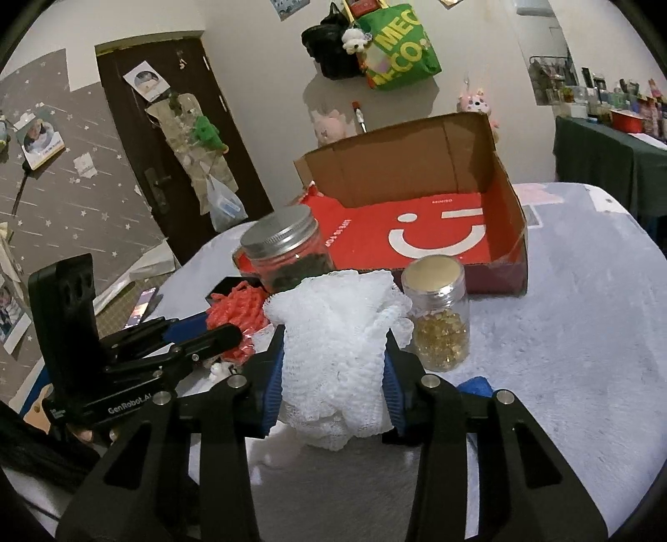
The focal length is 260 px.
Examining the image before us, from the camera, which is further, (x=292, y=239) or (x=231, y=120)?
(x=231, y=120)

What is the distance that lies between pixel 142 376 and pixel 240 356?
79 mm

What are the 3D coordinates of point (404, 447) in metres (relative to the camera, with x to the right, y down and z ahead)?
(0.047, 0.115, 0.129)

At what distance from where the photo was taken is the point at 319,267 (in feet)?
0.591

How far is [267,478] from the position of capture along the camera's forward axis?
13.5 centimetres

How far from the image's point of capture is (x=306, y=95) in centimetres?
120.5

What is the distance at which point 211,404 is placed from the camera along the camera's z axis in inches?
2.55

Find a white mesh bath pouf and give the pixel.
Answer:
[333, 346]

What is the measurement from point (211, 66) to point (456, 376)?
2.050 m

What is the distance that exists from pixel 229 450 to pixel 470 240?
1.020 feet

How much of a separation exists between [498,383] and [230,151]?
1.755m

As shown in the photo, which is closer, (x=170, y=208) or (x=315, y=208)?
(x=315, y=208)

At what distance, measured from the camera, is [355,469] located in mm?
127

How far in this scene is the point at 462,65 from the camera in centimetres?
78.9

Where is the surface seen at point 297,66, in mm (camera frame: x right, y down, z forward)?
(-188, -1108, 1102)

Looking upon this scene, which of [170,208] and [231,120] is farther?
[231,120]

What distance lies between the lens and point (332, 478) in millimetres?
125

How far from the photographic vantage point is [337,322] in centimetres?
10.8
